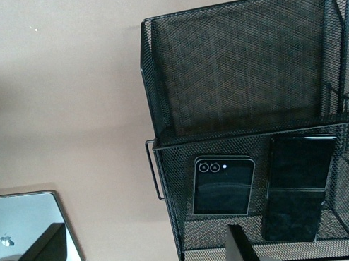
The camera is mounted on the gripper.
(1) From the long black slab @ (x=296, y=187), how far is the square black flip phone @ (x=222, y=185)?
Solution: 0.091m.
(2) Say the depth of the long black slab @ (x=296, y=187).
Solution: 0.337m.
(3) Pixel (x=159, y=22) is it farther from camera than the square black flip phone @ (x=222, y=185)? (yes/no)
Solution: Yes.
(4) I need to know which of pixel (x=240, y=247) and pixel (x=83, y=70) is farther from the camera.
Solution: Pixel (x=83, y=70).
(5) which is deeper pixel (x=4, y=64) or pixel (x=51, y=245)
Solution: Pixel (x=4, y=64).
